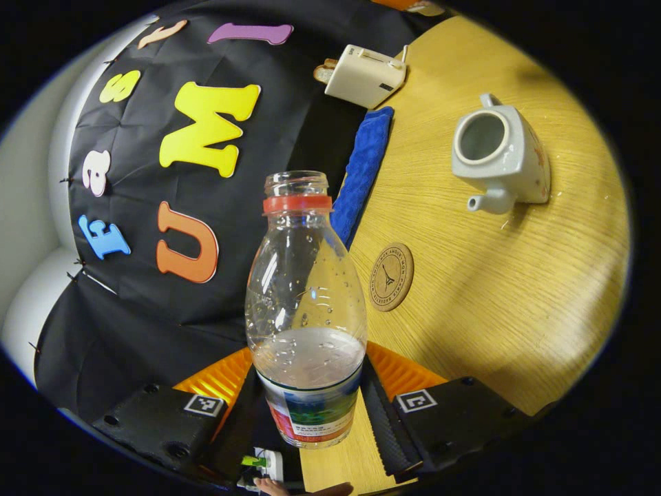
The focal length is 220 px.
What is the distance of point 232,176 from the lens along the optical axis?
545 mm

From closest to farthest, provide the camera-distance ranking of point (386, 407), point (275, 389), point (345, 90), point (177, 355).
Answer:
point (386, 407)
point (275, 389)
point (345, 90)
point (177, 355)

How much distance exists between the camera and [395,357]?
104mm

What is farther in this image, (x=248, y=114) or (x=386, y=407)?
(x=248, y=114)

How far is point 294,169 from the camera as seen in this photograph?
0.550m

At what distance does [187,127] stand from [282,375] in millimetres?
731

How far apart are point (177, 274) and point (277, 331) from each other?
30.83 inches

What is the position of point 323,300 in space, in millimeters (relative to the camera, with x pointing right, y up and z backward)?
(-3, -24, -85)

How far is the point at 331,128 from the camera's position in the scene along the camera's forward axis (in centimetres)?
52.5

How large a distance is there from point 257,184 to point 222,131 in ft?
0.709

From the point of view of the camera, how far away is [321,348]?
0.275 feet

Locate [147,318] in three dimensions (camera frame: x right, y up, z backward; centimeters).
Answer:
(-75.4, -33.6, -62.5)

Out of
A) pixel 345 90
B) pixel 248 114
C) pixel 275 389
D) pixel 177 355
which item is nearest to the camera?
pixel 275 389

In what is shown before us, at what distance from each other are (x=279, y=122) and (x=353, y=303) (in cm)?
59.7

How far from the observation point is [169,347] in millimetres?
580

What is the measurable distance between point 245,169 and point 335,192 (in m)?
0.268

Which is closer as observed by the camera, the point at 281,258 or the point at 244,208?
the point at 281,258

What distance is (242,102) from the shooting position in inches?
17.73

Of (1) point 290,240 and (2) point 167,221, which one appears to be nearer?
(1) point 290,240

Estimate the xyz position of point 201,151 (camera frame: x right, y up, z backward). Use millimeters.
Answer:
(-369, 326, -496)

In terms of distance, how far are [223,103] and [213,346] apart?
94.6cm

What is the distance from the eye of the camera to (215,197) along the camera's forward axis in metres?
0.565

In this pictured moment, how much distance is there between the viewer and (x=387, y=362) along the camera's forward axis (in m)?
0.099
